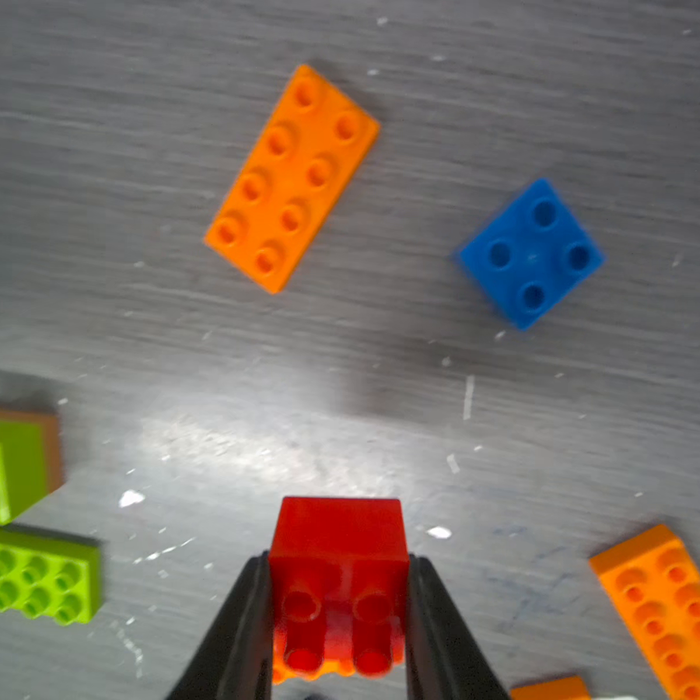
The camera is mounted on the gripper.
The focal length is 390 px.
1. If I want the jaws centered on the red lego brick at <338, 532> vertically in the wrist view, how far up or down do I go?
up 0.4 inches
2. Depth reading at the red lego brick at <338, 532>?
3.7 inches
